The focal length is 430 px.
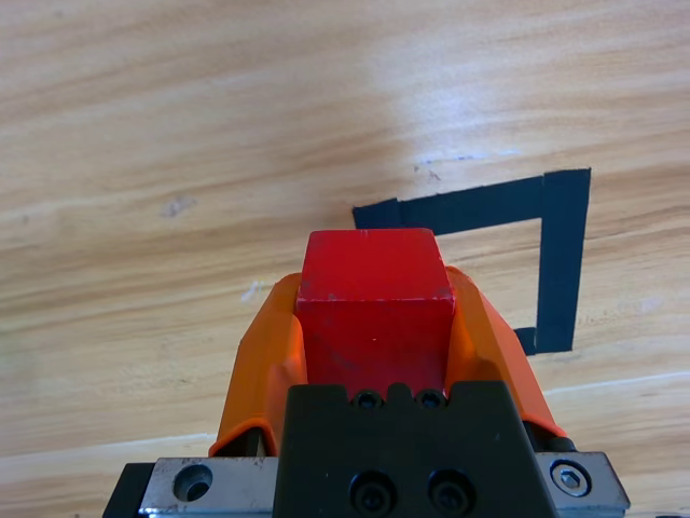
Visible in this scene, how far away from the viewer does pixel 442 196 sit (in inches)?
7.30

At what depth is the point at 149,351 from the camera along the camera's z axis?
230 millimetres

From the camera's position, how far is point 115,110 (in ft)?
0.55

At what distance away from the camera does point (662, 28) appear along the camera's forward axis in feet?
0.50

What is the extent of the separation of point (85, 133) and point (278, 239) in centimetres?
9.0

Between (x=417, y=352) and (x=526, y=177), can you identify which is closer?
(x=417, y=352)

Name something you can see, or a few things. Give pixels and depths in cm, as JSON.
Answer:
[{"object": "red cube", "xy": [374, 301], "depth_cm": 10.7}, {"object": "black tape square", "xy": [560, 260], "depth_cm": 20.1}]

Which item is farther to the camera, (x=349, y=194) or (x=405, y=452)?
(x=349, y=194)

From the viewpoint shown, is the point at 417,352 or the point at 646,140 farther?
the point at 646,140

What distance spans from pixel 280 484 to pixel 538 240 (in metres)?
0.17

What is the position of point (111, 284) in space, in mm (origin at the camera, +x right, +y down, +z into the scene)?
(-115, 11, 209)

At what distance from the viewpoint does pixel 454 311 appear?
0.357 feet

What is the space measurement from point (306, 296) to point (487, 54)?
11.8 cm

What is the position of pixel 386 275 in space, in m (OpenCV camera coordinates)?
(0.012, 0.004, 0.116)

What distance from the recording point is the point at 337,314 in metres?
0.11

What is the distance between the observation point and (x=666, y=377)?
0.24 metres

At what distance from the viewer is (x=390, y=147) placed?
0.17m

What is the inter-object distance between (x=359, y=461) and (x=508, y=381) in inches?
1.69
